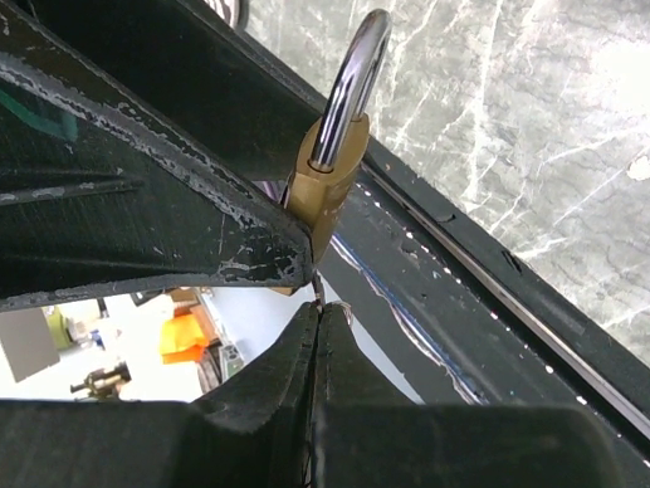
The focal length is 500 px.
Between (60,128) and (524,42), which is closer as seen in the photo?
(60,128)

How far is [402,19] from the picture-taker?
0.283m

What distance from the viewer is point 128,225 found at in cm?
9.9

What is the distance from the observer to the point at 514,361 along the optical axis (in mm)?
275

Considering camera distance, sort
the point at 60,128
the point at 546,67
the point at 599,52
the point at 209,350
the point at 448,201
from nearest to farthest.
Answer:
the point at 60,128 < the point at 599,52 < the point at 546,67 < the point at 448,201 < the point at 209,350

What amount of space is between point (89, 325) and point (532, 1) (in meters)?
3.166

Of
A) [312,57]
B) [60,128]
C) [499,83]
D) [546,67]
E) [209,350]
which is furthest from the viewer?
[209,350]

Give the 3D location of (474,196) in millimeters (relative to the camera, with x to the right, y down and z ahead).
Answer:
(82, -26, 270)

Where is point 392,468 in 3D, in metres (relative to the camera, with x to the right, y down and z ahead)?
(0.004, 0.014, 0.031)

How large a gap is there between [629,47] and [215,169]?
0.562 feet

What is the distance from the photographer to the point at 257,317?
704 millimetres

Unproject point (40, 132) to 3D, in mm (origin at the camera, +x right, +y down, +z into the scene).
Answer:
(-51, -20, 89)

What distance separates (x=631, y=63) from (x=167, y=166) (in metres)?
0.179

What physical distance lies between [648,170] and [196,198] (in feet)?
0.578

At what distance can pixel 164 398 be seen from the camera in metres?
2.525

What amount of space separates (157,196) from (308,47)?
325 millimetres

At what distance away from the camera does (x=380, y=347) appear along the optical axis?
0.402 meters

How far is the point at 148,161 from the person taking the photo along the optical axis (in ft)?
0.291

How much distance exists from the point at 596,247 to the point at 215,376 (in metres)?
2.110

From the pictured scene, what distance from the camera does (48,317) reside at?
2.839 meters

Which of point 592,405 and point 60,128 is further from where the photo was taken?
point 592,405

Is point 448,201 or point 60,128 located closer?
point 60,128

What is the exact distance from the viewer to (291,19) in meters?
0.397
